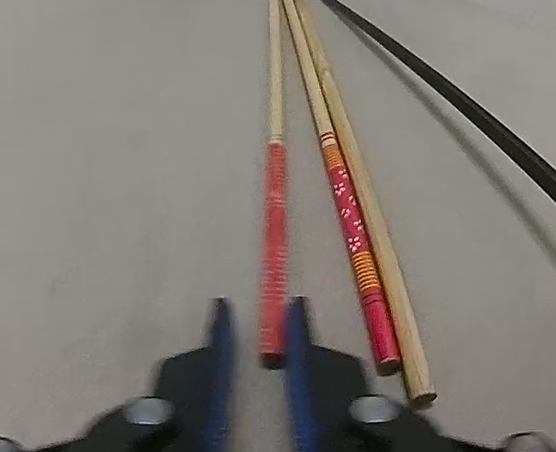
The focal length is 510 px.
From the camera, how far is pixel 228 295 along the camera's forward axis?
0.14 m

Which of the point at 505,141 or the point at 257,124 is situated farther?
the point at 257,124

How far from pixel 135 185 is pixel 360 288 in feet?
0.26

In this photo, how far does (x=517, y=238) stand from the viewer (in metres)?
0.15

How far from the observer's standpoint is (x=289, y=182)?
16.6cm

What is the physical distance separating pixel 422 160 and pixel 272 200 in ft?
0.20

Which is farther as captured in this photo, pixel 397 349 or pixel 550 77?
pixel 550 77

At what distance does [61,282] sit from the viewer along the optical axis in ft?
0.44

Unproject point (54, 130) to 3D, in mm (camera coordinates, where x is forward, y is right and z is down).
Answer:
(178, -85, -35)

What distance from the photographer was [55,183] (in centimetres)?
16.0

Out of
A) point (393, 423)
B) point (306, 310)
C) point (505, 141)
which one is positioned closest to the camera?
point (393, 423)

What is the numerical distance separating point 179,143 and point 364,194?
68 millimetres

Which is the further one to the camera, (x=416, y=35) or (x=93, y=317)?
(x=416, y=35)

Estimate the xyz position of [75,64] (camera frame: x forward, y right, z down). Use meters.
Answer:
(0.209, -0.092, -0.073)

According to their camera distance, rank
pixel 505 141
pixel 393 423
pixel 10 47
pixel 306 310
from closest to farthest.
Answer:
pixel 393 423 → pixel 306 310 → pixel 505 141 → pixel 10 47

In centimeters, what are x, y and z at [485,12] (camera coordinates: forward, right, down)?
(26.9, 12.8, -12.6)

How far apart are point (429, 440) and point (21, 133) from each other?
0.576 ft

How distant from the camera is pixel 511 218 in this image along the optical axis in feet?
0.52

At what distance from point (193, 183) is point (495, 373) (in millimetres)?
109

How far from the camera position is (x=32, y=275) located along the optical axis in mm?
135

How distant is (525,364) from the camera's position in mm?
124

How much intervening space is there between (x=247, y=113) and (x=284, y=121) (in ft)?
0.05

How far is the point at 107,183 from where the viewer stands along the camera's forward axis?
16.1cm
